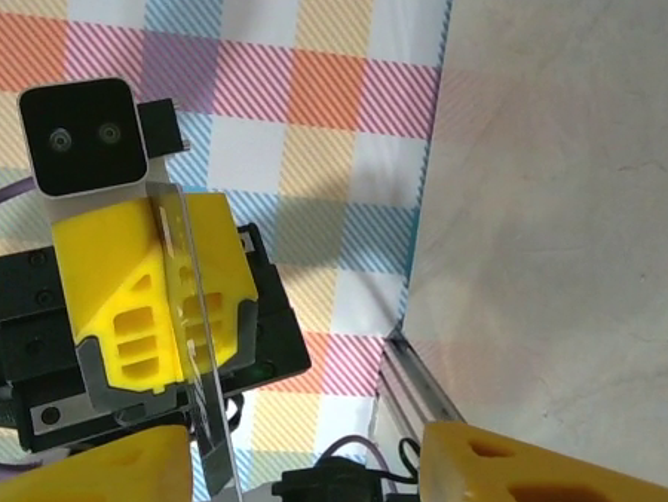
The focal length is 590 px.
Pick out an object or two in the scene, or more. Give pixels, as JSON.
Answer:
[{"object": "card", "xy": [215, 458]}]

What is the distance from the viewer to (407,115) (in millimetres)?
723

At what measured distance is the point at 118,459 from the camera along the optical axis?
78 mm

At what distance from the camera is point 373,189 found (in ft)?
2.417

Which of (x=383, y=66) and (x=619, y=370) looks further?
(x=383, y=66)

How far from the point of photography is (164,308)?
151 mm

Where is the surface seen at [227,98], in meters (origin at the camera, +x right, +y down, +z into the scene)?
(-0.127, -0.181, 0.684)

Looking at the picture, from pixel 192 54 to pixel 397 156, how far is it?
0.907ft

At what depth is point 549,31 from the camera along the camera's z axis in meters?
0.425

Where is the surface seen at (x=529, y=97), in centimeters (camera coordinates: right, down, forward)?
(14.7, -11.7, 44.9)

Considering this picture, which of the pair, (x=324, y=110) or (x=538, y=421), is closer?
(x=538, y=421)

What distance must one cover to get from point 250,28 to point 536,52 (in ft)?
1.171

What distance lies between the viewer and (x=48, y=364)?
0.195 metres

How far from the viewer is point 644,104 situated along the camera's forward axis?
321mm

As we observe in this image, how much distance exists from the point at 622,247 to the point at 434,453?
0.938ft

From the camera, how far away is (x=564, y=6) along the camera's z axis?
1.343ft

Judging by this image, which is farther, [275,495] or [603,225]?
[275,495]

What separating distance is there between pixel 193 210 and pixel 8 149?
0.617 meters
